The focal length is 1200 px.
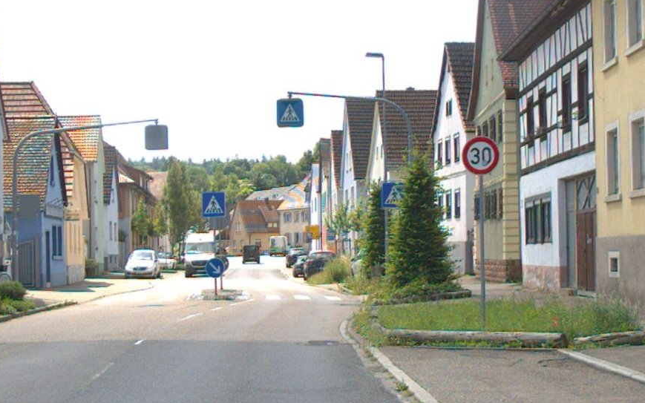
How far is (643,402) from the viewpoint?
11261 mm

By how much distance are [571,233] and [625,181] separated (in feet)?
20.9

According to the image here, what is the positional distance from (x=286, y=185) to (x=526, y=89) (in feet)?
25.8

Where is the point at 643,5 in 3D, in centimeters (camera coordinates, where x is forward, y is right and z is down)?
(2463, 646, -375)

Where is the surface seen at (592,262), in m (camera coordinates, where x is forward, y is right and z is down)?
(30.13, 6.71, 1.44)

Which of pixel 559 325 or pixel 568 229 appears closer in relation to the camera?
pixel 559 325

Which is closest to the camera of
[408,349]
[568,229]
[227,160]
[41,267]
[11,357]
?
[11,357]

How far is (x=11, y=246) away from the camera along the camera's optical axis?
134 feet

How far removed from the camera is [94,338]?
20443mm

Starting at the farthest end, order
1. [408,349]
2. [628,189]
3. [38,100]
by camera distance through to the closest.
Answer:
[38,100] > [628,189] > [408,349]

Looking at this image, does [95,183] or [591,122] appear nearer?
[591,122]

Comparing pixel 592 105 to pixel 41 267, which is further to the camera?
pixel 41 267

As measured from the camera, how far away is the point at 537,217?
120 ft

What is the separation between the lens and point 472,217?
53.9 meters

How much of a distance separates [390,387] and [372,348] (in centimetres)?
453

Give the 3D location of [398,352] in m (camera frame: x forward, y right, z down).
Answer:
(17.67, 1.12, 2.13)

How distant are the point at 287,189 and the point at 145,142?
467cm

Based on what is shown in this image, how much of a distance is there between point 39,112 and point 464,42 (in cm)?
2052

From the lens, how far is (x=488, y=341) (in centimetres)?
1801

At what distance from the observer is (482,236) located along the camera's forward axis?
158 feet

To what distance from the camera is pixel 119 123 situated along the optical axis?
42.6 meters

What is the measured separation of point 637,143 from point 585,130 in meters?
4.39

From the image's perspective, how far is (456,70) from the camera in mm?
56011
